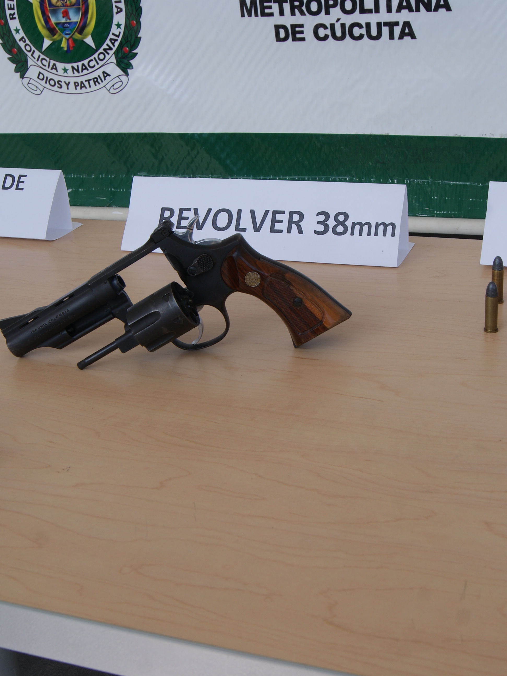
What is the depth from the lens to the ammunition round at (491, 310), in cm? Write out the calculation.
Opposite edges: (492, 281), (490, 332)
Physical span parallel to the image plane ≈ 3.9 cm
Span in the image = √((492 - 490)² + (332 - 281)²) = 51 px
Focal length ≈ 930 px
Depth = focal length × physical span / span in the image = 930 × 3.9 / 51 = 71.1 cm
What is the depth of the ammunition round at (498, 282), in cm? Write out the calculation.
Opposite edges: (499, 256), (499, 303)
Physical span parallel to the image plane ≈ 3.8 cm
Span in the image = 303 - 256 = 47 px
Depth = focal length × physical span / span in the image = 930 × 3.8 / 47 = 75.2 cm
